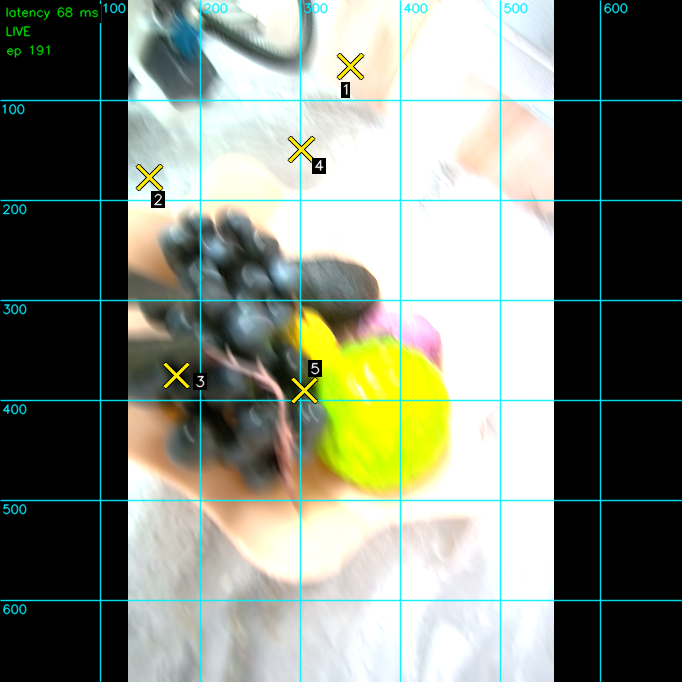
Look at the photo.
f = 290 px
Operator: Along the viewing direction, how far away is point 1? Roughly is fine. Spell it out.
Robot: Five hundred thirty-five millimetres
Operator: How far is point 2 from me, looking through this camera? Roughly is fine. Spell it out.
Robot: Two hundred forty-six millimetres
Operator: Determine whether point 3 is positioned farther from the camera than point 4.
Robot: No
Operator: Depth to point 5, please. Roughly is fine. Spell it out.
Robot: One hundred forty-six millimetres
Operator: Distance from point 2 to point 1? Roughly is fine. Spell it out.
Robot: Five hundred thirty-four millimetres
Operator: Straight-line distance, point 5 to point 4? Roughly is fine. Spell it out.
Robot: Three hundred fifty millimetres
